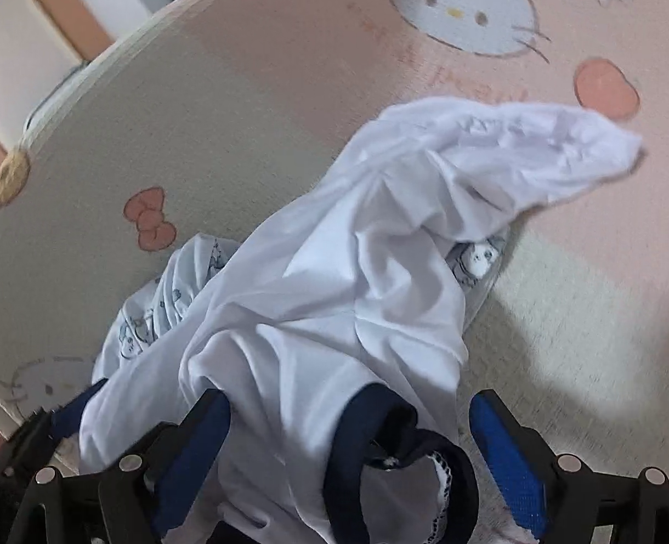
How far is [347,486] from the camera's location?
87 millimetres

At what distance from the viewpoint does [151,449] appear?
0.073 m

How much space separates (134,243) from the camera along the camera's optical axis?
24.6 cm

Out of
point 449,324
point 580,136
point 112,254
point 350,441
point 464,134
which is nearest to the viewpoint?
point 350,441

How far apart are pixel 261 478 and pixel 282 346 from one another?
0.049 metres

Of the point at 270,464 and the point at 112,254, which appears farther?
the point at 112,254

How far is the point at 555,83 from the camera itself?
192mm

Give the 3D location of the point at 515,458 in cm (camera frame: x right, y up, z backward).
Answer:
(4.8, -4.9, -7.1)

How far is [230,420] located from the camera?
0.109 meters

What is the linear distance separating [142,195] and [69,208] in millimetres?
66

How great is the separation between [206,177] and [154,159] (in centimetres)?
4.8

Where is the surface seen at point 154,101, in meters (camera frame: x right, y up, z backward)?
(-0.147, 0.141, -0.223)

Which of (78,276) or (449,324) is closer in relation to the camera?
(449,324)

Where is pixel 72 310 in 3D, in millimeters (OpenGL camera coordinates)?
(-225, -27, -224)

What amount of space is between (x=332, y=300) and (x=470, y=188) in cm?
9.0

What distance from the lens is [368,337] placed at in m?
0.121

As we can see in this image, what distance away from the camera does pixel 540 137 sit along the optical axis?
0.164m

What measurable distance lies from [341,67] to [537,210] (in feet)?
0.798

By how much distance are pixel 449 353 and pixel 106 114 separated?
0.286 metres

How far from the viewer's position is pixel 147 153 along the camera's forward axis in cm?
23.4

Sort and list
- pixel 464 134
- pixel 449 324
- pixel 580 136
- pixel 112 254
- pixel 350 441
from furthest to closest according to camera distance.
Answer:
pixel 112 254 > pixel 464 134 > pixel 580 136 > pixel 449 324 > pixel 350 441

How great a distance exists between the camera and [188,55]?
22.3 centimetres

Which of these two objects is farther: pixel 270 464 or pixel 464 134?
pixel 464 134
